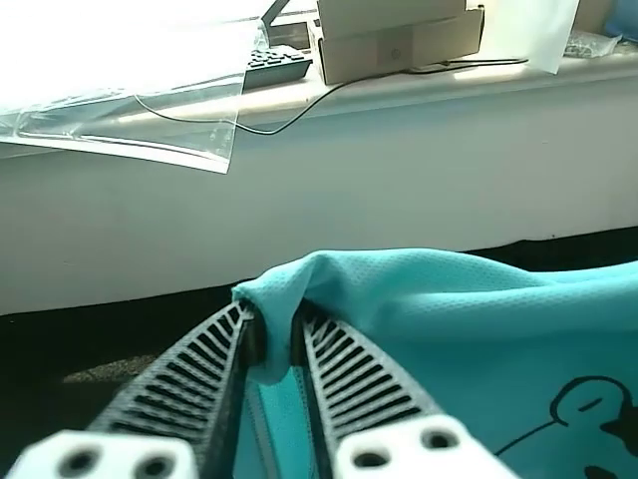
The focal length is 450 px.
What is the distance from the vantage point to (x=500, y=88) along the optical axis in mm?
551

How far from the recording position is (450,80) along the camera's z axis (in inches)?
21.23

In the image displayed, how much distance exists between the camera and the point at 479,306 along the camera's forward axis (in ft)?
0.432

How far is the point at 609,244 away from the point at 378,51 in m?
0.465

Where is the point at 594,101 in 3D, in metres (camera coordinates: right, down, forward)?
(0.356, -0.178, 0.583)

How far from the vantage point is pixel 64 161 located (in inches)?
22.20

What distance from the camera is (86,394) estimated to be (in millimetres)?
545

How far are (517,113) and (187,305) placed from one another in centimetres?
53.0

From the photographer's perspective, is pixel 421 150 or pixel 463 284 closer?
pixel 463 284

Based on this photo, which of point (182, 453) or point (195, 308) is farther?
point (195, 308)

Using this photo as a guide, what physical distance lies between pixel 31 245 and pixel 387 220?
1.623 feet

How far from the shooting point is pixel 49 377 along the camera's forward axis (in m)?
0.579

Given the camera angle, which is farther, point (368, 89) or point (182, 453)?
point (368, 89)

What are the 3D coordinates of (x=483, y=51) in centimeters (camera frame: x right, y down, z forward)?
(21.6, -24.6, 59.2)

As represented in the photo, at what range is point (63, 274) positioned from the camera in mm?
649

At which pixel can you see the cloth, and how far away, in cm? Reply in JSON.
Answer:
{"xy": [399, 300], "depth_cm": 13.3}

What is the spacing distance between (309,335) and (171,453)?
4.5 centimetres

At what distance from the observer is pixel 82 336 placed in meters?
0.640
